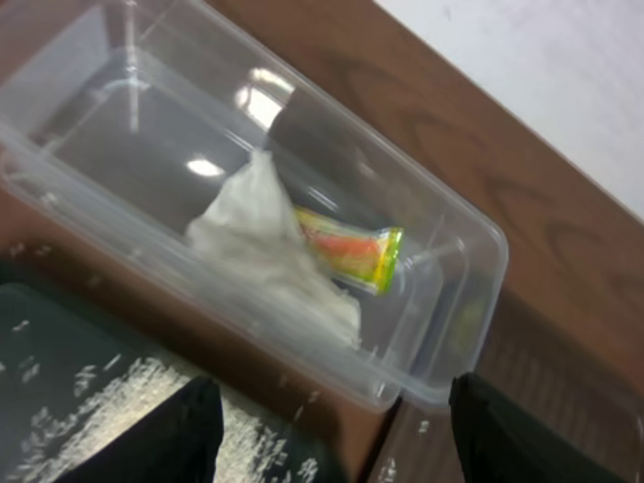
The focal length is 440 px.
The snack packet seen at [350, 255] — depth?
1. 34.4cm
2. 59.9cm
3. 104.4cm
1
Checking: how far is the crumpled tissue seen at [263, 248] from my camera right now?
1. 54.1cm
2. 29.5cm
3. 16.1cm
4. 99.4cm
2
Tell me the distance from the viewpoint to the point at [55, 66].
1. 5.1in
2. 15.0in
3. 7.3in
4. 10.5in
4
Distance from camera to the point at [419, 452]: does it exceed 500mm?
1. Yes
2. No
2
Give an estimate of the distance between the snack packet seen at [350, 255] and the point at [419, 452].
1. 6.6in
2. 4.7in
1
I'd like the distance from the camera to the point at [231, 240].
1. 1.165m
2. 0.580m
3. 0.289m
3
